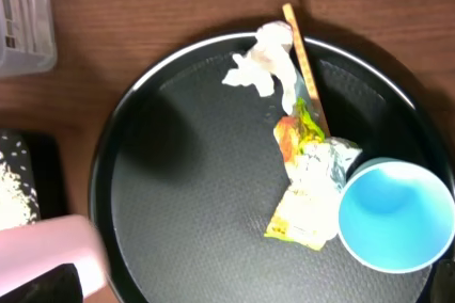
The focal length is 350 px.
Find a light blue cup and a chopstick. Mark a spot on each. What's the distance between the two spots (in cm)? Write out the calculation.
Light blue cup: at (398, 216), depth: about 29.0 cm
Chopstick: at (288, 13), depth: about 27.7 cm
Offset across the image: about 18.9 cm
Depth offset = 29.0 - 27.7 = 1.3 cm
Distance = sqrt(offset across the image^2 + depth offset^2) = sqrt(18.9^2 + 1.3^2) = 18.9 cm
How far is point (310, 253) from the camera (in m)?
0.336
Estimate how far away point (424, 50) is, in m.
0.287
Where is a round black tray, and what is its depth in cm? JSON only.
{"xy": [230, 293], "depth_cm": 36.5}
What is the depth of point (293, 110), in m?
0.286
